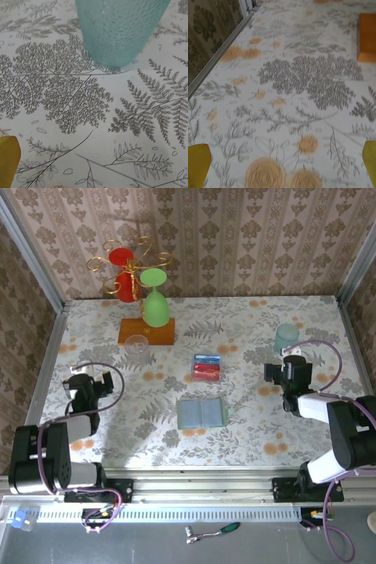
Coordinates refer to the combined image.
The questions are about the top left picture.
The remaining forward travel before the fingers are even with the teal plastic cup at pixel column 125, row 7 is 5.0 cm.
